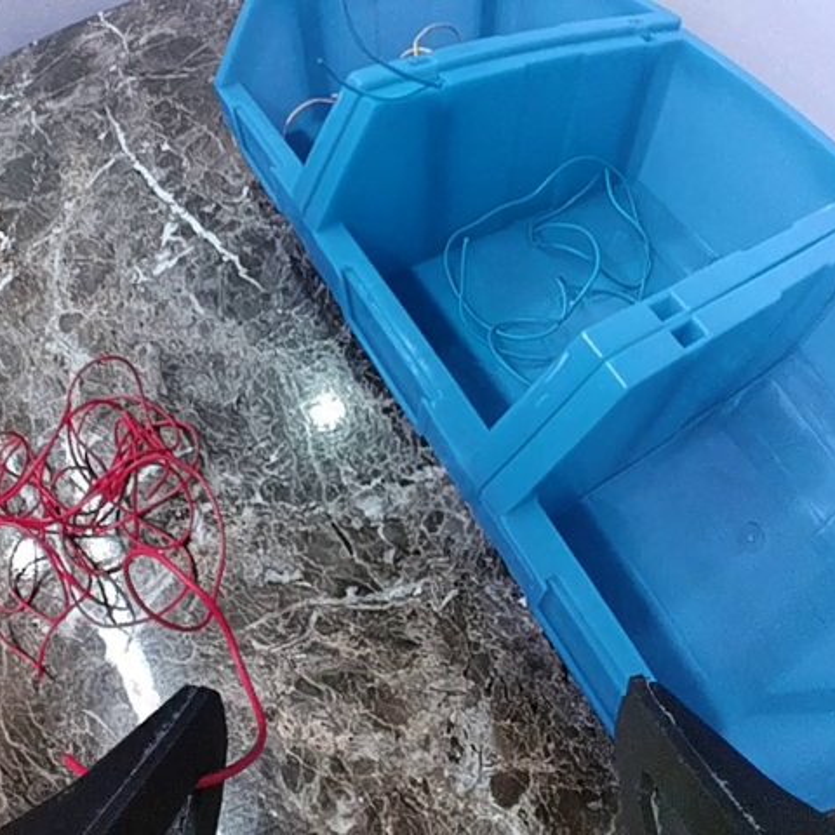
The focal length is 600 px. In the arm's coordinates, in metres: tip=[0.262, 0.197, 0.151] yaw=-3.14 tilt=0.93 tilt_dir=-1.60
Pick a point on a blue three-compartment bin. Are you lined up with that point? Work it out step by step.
Blue three-compartment bin: pixel (691, 364)
Where the gripper would land if lowered straight down: (408, 713)
Error right in the picture ≈ 0.087 m
Error up in the picture ≈ 0.099 m
Picture right, in the arm's axes = (cos(yaw), sin(yaw)) = (cos(-3.14), sin(-3.14)) = (-1.000, -0.002)
Picture up, in the arm's axes = (-sin(yaw), cos(yaw)) = (0.002, -1.000)
Move = error right × picture right + error up × picture up = 0.087 × (-1.000, -0.002) + 0.099 × (0.002, -1.000) = (-0.087, -0.099) m
Goal = tip + move = (0.262, 0.197) + (-0.087, -0.099) = (0.175, 0.098) m
Distance to move = √((-0.087)² + (-0.099)²) = 0.132 m
Lined up (within 0.02 m)? 0.132 ≥ 0.02, so no
